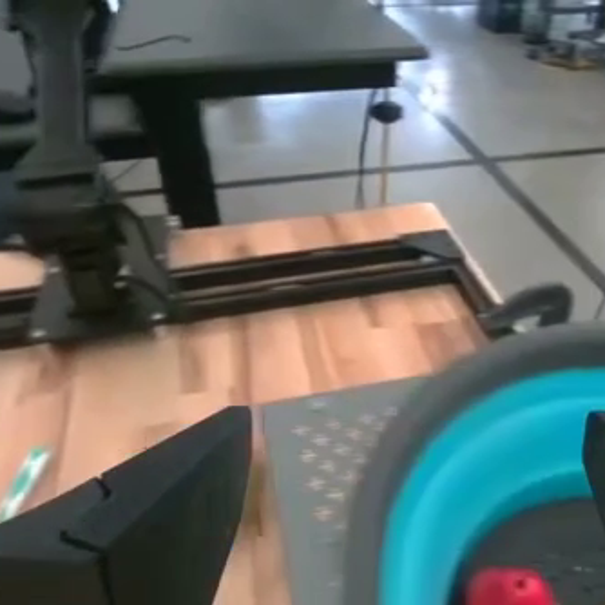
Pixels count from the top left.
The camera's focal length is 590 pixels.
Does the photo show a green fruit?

no

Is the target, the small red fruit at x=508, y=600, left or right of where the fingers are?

right

